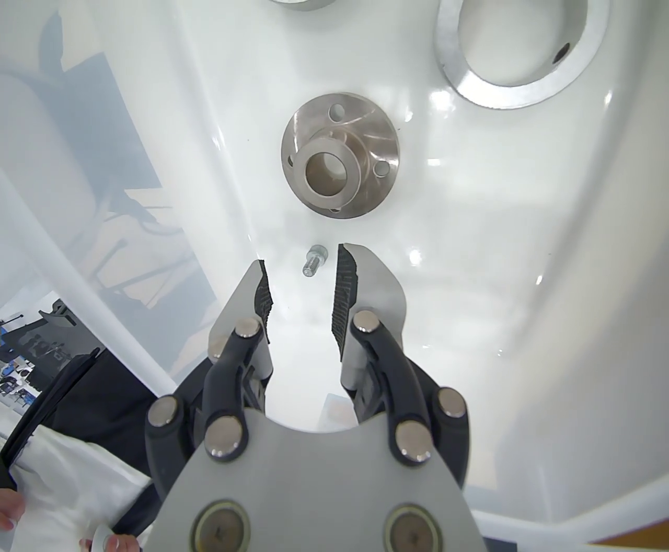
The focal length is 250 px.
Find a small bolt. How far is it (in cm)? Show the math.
Pixel: (313, 260)
Endpoints: (303, 274), (323, 246)
Apparent size = √((323 - 303)² + (274 - 246)²) = 34 px
Physical size ≈ 2.2 cm
Distance from the camera = focal length · physical size / apparent size = 250 · 2.2 / 34 = 16.2 cm
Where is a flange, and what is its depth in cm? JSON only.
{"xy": [338, 156], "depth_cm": 9.7}
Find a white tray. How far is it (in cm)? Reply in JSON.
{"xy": [576, 272], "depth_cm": 11.6}
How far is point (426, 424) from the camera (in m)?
0.060
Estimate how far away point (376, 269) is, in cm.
10.6
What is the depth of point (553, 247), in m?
0.113
